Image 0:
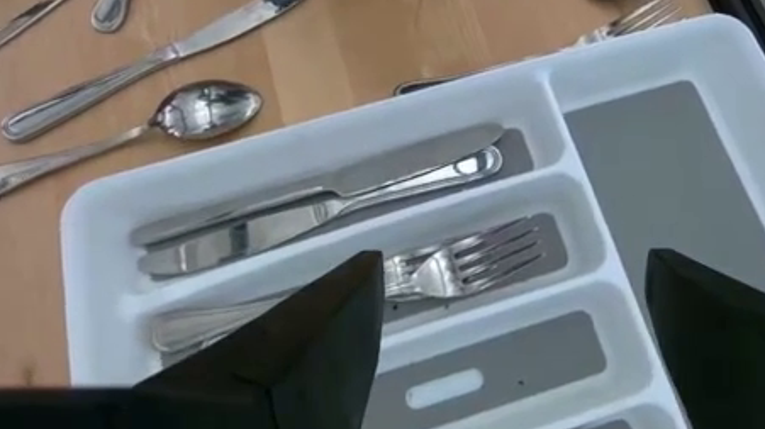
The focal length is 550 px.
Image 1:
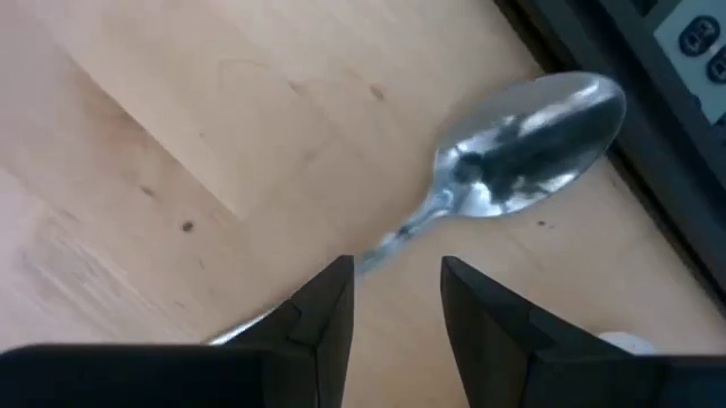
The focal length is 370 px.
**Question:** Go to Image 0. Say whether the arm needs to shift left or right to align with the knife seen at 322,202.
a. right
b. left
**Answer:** b. left

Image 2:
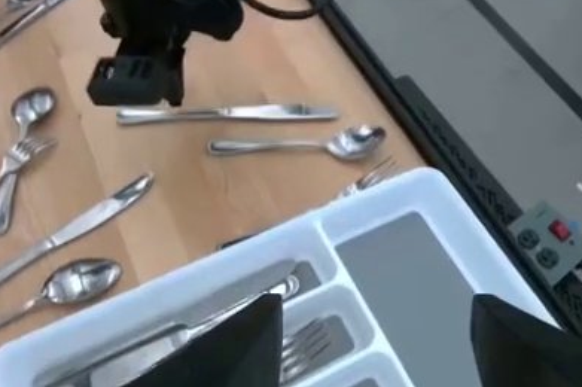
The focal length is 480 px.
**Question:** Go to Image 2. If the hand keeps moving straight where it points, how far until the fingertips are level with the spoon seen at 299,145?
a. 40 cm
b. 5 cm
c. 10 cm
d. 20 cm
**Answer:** a. 40 cm

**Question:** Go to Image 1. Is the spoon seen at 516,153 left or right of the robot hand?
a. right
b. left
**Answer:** a. right

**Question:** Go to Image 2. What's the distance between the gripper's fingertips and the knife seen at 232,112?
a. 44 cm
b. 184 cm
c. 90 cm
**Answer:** a. 44 cm

